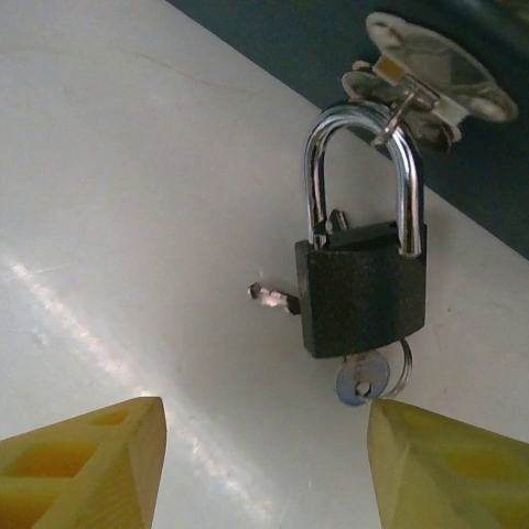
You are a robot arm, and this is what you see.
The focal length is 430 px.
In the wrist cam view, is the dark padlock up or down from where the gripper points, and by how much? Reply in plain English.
Move 2.7 cm up.
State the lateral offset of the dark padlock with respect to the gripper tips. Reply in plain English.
Around 2.1 cm to the right.
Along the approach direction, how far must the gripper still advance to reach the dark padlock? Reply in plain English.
About 1.7 cm along the axis.
